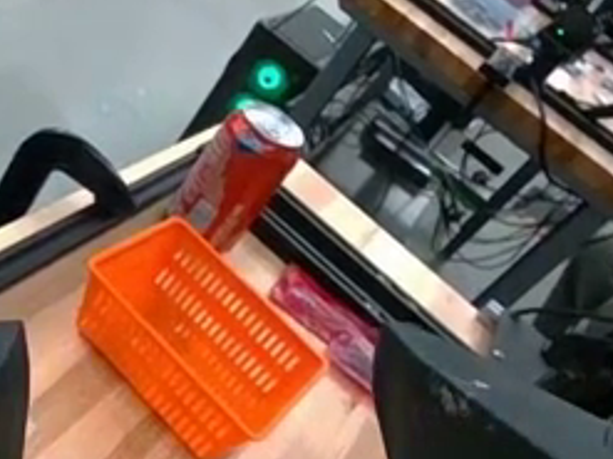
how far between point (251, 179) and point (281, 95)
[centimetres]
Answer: 166.9 centimetres
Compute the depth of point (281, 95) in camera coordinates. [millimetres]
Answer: 2260 millimetres
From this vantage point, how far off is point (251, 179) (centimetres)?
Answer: 62.5 centimetres
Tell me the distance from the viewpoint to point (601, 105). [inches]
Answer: 69.5 inches
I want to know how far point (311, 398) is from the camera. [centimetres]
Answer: 62.5 centimetres
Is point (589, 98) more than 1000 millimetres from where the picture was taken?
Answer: Yes
